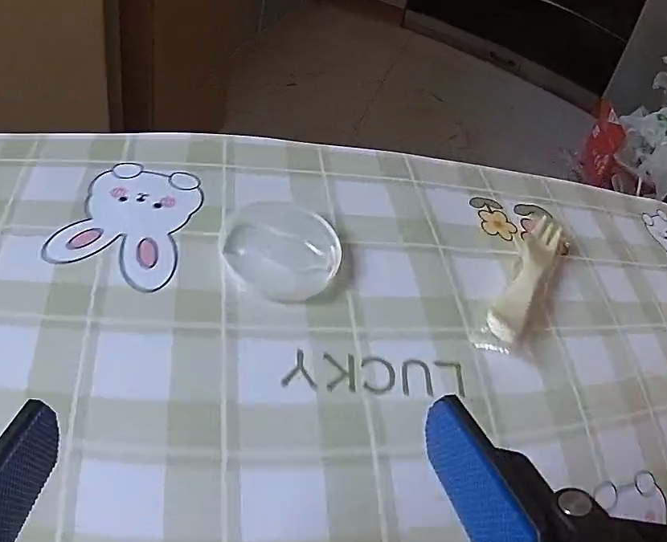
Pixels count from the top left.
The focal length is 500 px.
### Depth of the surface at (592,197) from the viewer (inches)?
Roughly 15.8 in.

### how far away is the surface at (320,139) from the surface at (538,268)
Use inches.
Roughly 39.1 in.

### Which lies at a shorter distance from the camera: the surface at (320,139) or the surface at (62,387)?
The surface at (62,387).

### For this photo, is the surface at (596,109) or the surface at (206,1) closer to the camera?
The surface at (206,1).

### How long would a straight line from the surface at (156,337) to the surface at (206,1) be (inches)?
Roughly 31.3 in.

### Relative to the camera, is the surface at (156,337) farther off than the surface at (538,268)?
No.

